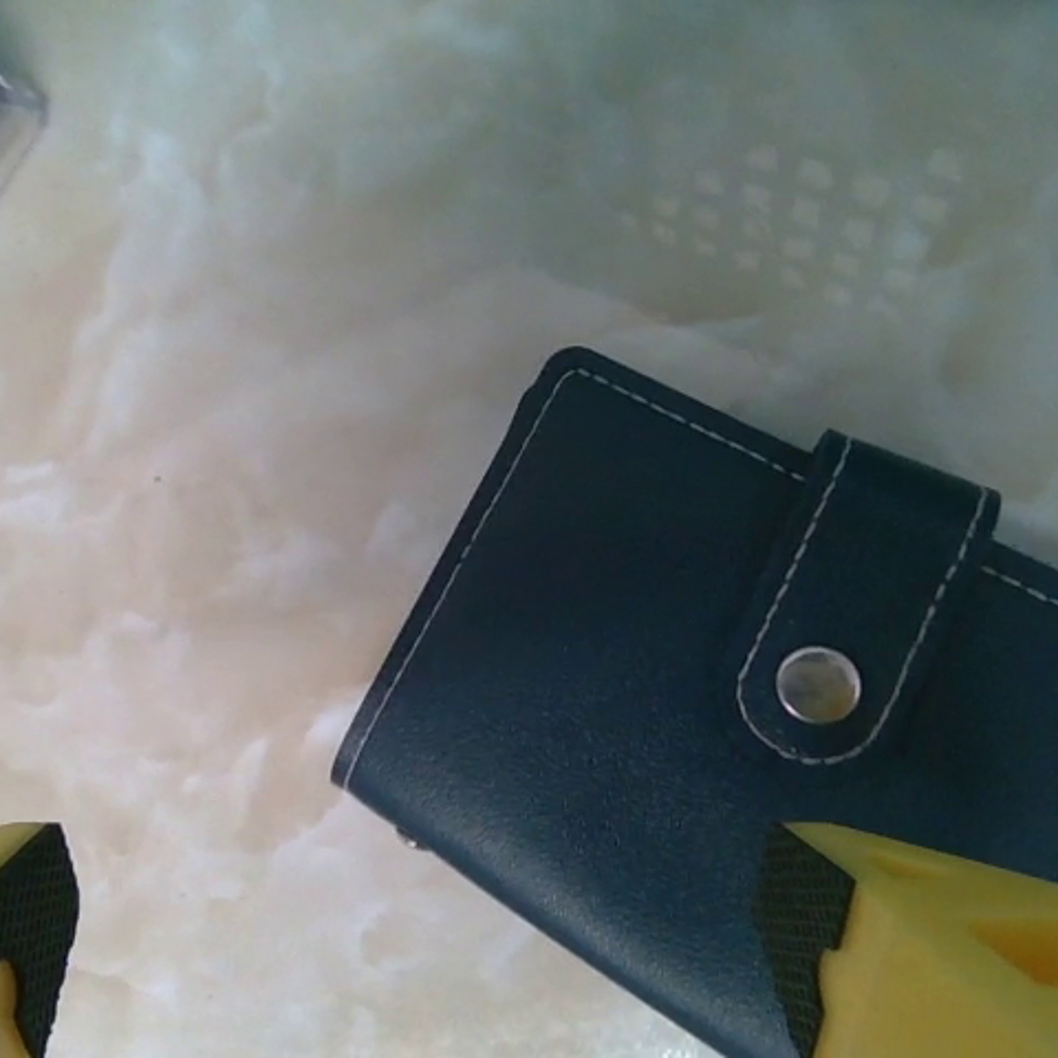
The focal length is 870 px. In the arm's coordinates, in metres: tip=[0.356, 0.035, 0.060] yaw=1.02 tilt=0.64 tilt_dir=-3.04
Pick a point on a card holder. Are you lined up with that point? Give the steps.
Card holder: at (699, 730)
Spot straight below the gripper: (511, 795)
Offset right in the image ~ 0.025 m
Offset up in the image ~ 0.011 m
Image right, in the arm's axes = (cos(yaw), sin(yaw)) = (cos(1.02), sin(1.02)) = (0.523, 0.852)
Image up, in the arm's axes = (-sin(yaw), cos(yaw)) = (-0.852, 0.523)
Move = offset right * image right + offset up * image up = 0.025 * (0.523, 0.852) + 0.011 * (-0.852, 0.523) = (0.004, 0.027) m
Goal = tip + move = (0.356, 0.035) + (0.004, 0.027) = (0.360, 0.062) m
Length of the move = sqrt(0.004**2 + 0.027**2) = 0.027 m
Lined up (within 0.02 m)? 0.027 >= 0.02, so no
